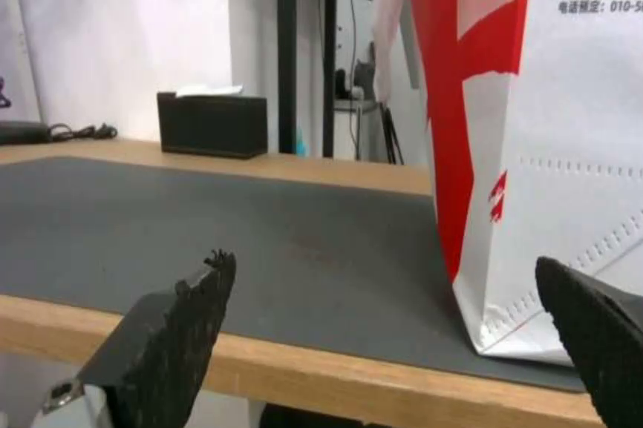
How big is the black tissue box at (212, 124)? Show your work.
Real size ≈ 22.3 cm
Edges: (160, 123), (267, 127)
Size in pixels = √((267 − 160)² + (127 − 123)²) = 107 px
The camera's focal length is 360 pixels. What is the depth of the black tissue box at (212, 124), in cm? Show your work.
Depth = focal length × real size / size in pixels = 360 × 22.3 / 107 = 75.0 cm
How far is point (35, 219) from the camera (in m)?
0.416
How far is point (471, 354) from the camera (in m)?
0.265
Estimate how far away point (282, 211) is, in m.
0.495
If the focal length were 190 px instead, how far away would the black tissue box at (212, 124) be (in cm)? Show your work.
Depth = focal length × real size / size in pixels = 190 × 22.3 / 107 = 39.6 cm
